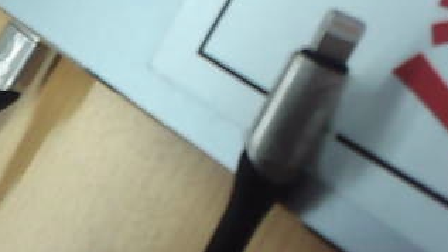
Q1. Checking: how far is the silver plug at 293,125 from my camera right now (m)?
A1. 0.09 metres

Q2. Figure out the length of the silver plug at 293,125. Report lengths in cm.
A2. 3 centimetres

